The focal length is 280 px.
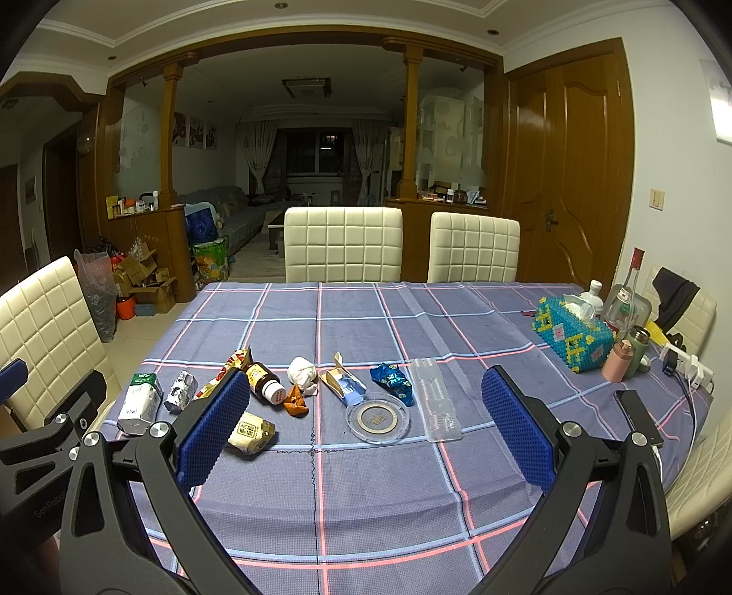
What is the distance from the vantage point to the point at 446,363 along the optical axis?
49.6 centimetres

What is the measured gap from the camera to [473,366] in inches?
19.08

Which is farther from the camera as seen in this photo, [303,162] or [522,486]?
[303,162]

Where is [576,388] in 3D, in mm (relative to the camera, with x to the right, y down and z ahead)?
(401, 181, 403)

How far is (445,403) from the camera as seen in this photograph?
0.374 meters

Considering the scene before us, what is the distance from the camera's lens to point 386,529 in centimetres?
21.8

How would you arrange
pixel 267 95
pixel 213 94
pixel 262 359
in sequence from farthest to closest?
pixel 267 95 → pixel 213 94 → pixel 262 359

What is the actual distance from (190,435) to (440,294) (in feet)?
2.494

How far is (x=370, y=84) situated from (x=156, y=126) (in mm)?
2936

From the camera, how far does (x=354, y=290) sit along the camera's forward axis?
0.774 meters

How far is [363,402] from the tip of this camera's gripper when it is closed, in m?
0.302

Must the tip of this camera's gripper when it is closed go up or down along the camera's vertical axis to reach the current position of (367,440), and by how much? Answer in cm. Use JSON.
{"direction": "down", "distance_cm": 15.7}

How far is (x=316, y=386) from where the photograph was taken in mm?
413

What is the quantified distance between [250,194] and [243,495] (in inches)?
242.56

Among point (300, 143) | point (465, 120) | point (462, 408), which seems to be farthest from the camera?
point (300, 143)

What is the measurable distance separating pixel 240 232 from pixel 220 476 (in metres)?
3.777

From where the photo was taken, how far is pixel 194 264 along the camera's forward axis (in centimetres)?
249.2

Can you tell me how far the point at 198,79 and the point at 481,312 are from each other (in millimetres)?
3997

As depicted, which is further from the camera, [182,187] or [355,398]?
[182,187]

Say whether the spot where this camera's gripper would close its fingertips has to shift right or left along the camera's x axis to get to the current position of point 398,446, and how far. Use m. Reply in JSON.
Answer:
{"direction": "right", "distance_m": 0.042}

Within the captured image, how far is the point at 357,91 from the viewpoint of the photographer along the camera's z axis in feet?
11.990

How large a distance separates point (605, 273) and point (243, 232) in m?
4.076

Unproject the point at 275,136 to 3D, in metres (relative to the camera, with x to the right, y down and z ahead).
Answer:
(-1.860, -3.247, 4.976)

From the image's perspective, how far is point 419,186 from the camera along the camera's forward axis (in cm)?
252.7

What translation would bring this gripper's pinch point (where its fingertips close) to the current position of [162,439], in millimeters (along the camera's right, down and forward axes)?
(-61, 7, -71)

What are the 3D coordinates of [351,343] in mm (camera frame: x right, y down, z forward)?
(-28, 97, 546)

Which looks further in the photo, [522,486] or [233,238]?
[233,238]
